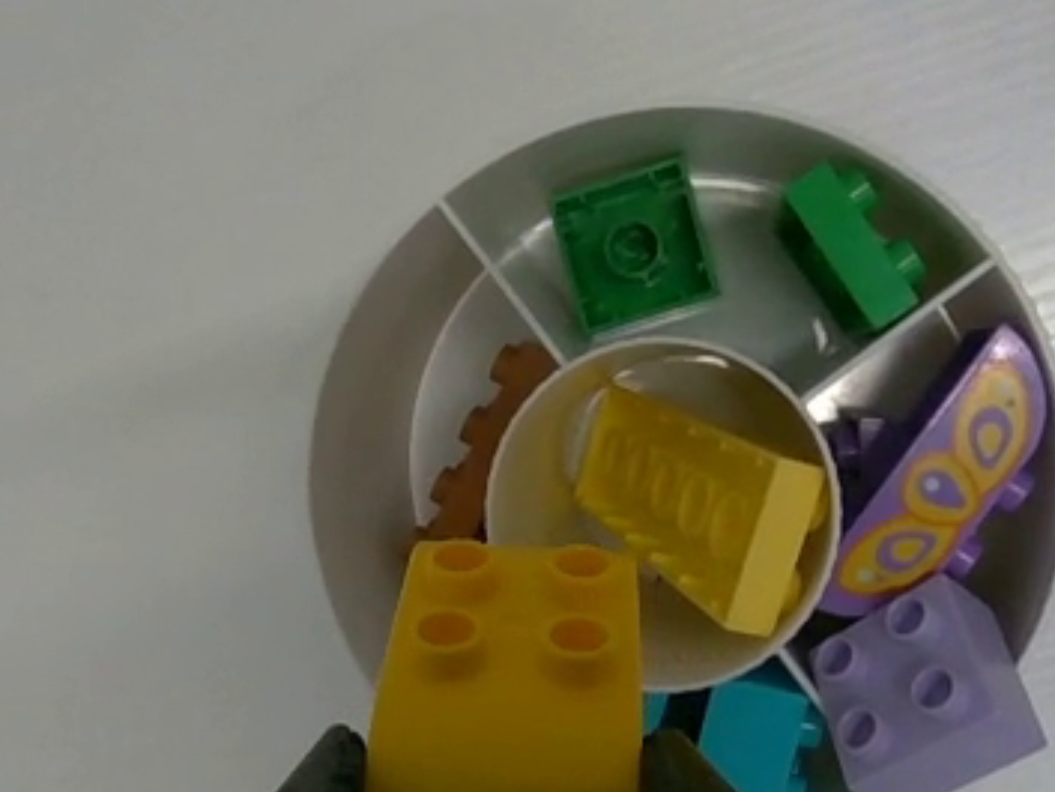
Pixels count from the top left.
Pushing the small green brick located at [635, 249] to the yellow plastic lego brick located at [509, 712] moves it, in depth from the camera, closer
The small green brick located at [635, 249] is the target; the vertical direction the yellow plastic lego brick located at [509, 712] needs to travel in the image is up.
